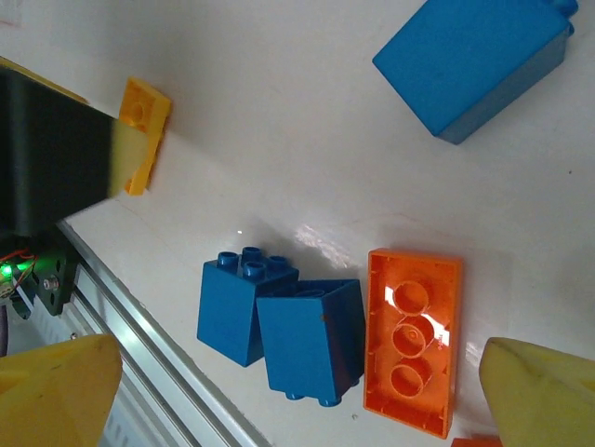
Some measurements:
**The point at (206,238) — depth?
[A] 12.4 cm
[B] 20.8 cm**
B

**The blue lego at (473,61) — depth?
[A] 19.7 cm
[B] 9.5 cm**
B

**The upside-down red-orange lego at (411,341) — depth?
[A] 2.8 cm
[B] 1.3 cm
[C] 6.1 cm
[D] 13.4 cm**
D

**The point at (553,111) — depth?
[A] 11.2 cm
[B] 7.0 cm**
A

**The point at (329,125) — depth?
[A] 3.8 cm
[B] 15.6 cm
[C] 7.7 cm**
B

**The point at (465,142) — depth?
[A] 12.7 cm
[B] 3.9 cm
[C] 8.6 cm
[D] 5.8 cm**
A

